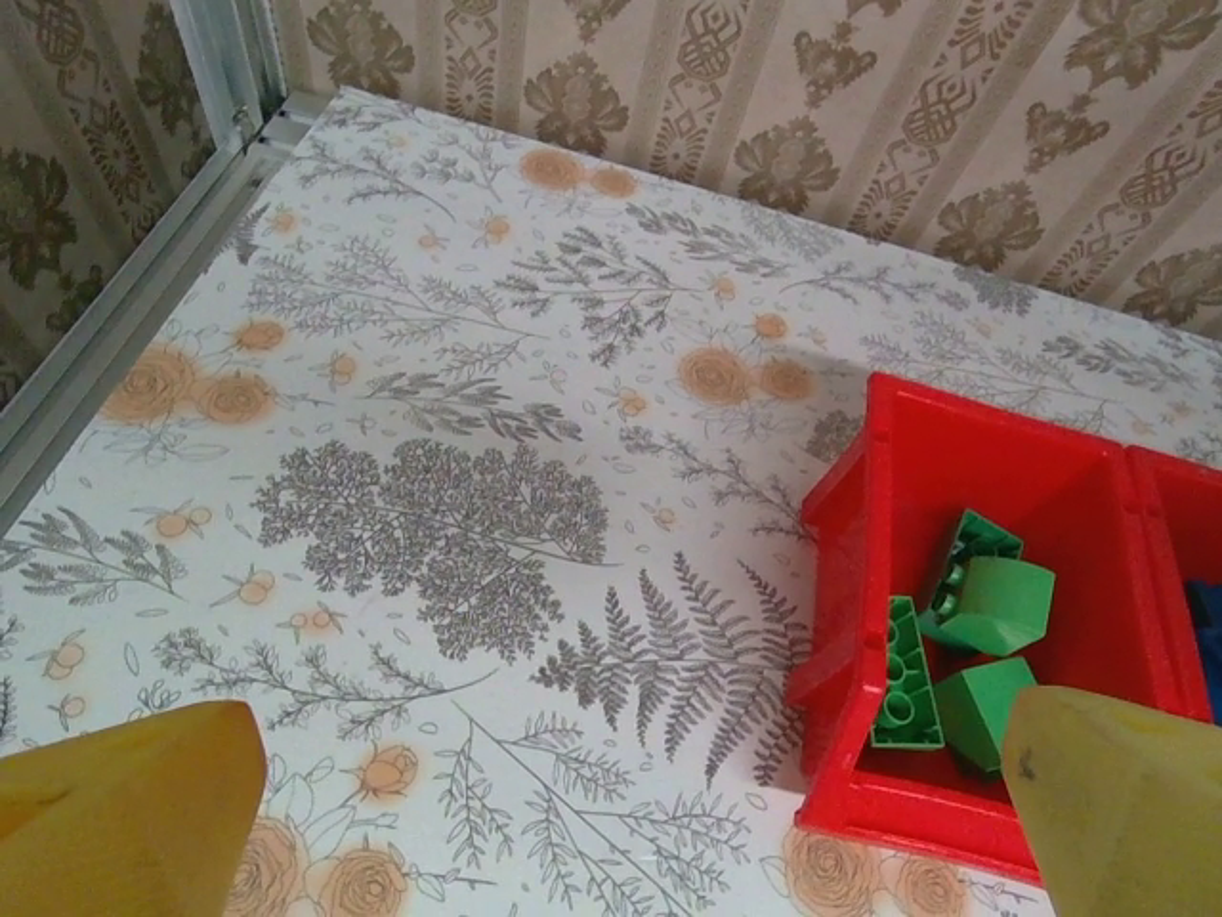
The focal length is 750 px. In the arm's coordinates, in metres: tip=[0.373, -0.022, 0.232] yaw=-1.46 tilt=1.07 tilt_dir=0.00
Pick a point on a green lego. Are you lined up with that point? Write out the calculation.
Green lego: at (978, 696)
Going straight down, the gripper lands at: (512, 886)
Error right in the picture ≈ 0.181 m
Error up in the picture ≈ 0.065 m
Picture right, in the arm's axes = (cos(yaw), sin(yaw)) = (cos(-1.46), sin(-1.46)) = (0.111, -0.994)
Picture up, in the arm's axes = (-sin(yaw), cos(yaw)) = (0.994, 0.111)
Move = error right × picture right + error up × picture up = 0.181 × (0.111, -0.994) + 0.065 × (0.994, 0.111) = (0.085, -0.173) m
Goal = tip + move = (0.373, -0.022) + (0.085, -0.173) = (0.458, -0.195) m
Length of the move = √(0.085² + (-0.173)²) = 0.193 m
Lined up (within 0.02 m)? 0.193 ≥ 0.02, so no
